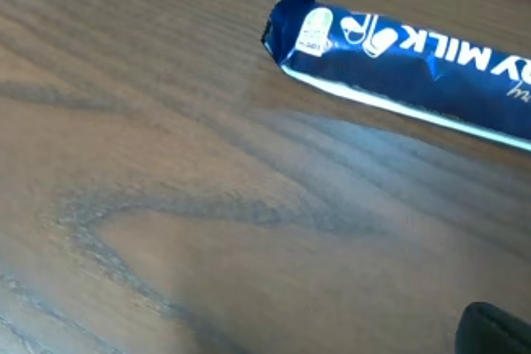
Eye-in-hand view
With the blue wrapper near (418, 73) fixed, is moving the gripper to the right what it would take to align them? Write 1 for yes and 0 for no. 1
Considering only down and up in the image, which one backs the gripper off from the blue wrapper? Down
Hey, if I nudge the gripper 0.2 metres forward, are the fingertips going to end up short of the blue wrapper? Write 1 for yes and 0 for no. 0
